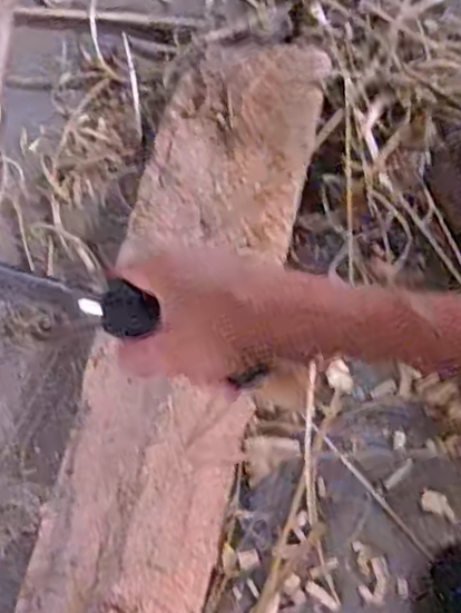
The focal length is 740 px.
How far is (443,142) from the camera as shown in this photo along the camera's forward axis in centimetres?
57.3

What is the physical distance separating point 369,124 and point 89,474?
338 millimetres

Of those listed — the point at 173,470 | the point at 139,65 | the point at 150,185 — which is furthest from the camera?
the point at 139,65

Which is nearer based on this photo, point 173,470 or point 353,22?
point 173,470

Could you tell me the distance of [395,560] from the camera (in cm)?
54.5

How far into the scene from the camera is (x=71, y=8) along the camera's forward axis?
64.0cm

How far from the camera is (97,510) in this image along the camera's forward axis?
0.500 m

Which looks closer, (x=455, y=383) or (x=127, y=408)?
(x=127, y=408)

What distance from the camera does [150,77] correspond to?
2.030 feet

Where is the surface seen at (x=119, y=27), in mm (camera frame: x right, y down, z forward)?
(-95, -240, 635)

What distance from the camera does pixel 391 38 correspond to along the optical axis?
0.610 m

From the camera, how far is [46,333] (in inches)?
22.69

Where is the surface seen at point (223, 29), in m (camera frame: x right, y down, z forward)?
(-0.006, -0.234, 0.623)

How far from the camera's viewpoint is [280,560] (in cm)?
54.2

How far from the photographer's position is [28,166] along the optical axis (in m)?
0.604

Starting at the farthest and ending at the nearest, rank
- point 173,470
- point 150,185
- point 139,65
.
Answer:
point 139,65 → point 150,185 → point 173,470

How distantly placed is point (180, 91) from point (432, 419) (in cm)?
32.5

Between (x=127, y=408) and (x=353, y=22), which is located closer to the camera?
(x=127, y=408)

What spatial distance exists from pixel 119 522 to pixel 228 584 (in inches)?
3.87

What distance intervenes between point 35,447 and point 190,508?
0.139 m

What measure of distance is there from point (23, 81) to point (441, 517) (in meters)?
0.481

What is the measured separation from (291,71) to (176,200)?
13.9 cm

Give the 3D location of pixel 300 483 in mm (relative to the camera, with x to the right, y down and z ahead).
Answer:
(51, 131, 550)
